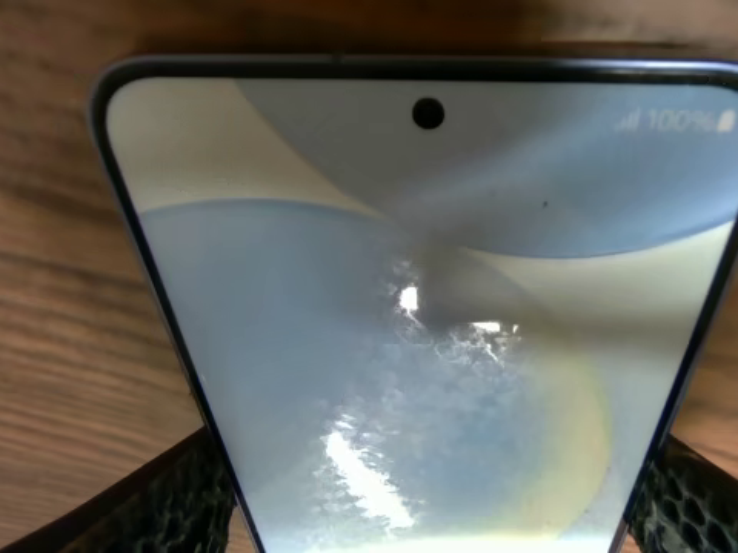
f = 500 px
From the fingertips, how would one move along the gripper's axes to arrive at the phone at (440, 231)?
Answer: Travel 1 millimetre right, 50 millimetres up and 12 millimetres back.
